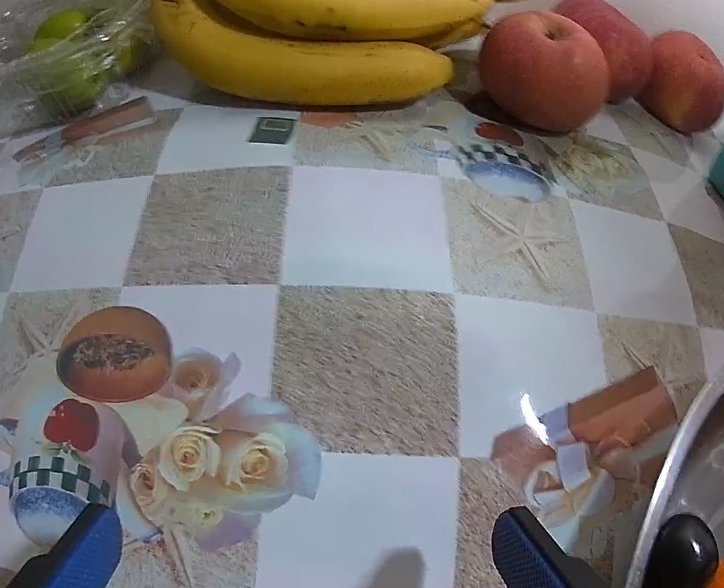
Prompt: The spot at (41,310) or the spot at (413,144): which one is nearer the camera?
Response: spot at (41,310)

Prompt: Measure the straight-line distance from the spot at (413,144) to the spot at (41,310). Measure in cm. Just the number.
Response: 18.9

Prompt: Could you estimate how far the spot at (288,263) is from the camera in cm? Just the number.
Response: 17.5

Prompt: How much distance separates the camera from the spot at (440,105) in cm? Just the number.
Response: 23.8

Prompt: Going by depth from the camera, is the spot at (269,333) the nearer one relative to the spot at (296,103)?
Response: yes

Prompt: Work out how far the spot at (247,102) is from the camera's viewpoint. Measure in cm. Just the number.
Response: 22.9

